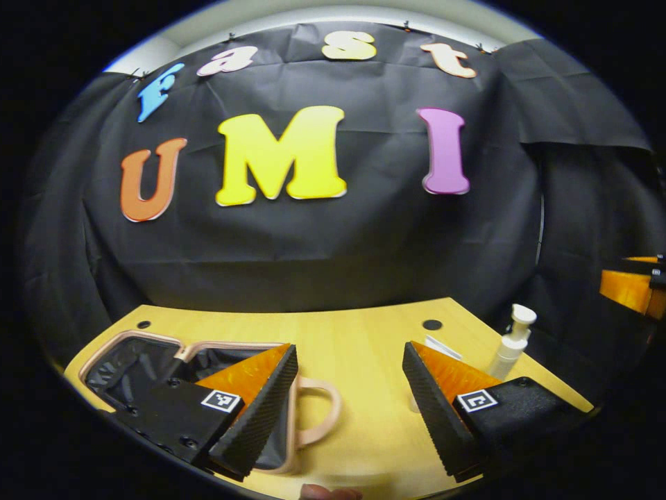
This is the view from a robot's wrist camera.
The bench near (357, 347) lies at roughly 0.421 metres from the camera.
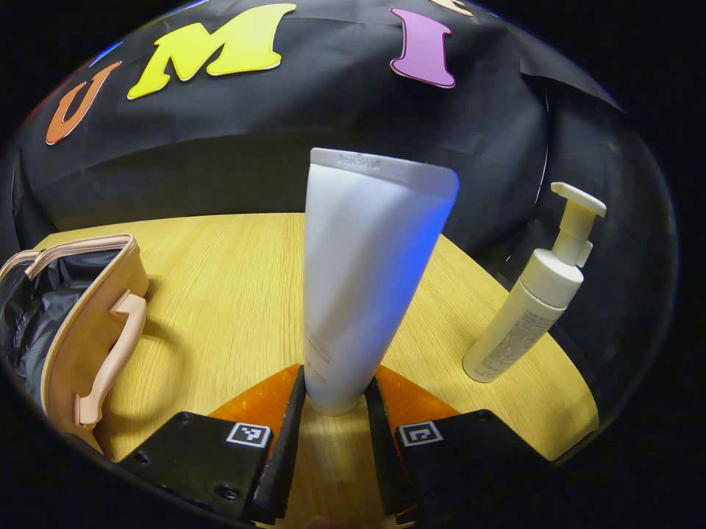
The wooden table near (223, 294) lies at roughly 0.220 metres from the camera.
